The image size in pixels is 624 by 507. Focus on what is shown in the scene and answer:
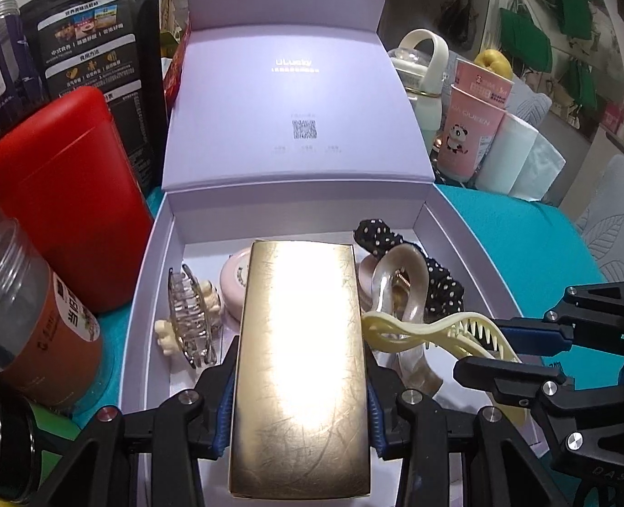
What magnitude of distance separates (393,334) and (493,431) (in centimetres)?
6.0

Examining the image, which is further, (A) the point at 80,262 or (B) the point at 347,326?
(A) the point at 80,262

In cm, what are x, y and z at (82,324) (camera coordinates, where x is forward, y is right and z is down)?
(12.2, -13.7, 4.0)

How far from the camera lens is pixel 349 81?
0.756ft

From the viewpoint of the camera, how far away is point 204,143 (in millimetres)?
194

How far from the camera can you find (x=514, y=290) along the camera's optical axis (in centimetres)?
22.2

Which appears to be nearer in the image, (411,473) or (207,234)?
(411,473)

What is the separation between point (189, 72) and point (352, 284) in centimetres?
24.7

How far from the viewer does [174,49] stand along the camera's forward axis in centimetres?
33.2

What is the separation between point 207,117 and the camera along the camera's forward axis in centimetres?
19.9

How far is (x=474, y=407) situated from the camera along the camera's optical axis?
147mm

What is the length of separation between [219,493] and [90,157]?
0.20 meters

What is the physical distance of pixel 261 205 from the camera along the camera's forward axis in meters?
0.21

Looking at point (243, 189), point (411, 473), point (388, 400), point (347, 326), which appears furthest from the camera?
point (243, 189)

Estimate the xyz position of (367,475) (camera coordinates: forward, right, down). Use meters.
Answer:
(0.068, 0.019, 0.070)

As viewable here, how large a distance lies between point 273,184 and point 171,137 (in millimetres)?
95

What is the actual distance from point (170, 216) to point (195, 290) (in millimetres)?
77

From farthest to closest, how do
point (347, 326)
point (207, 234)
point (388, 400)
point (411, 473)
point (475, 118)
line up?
point (475, 118) → point (207, 234) → point (347, 326) → point (388, 400) → point (411, 473)

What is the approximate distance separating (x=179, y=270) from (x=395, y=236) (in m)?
0.16

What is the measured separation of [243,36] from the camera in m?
0.23

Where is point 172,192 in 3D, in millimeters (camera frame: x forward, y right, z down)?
(184, -101, -46)

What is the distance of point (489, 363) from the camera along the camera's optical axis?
0.10m
